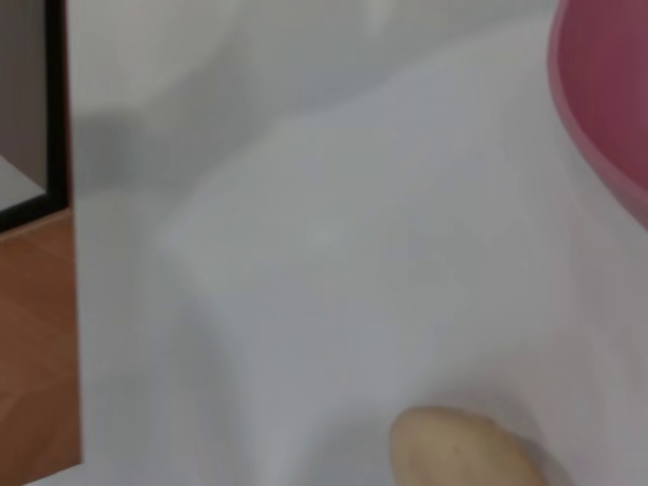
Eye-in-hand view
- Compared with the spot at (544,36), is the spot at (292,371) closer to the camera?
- Yes
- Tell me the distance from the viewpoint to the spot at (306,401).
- The camera is 27.6 cm from the spot at (306,401).
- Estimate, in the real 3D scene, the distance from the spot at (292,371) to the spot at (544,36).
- Around 22.0 cm.
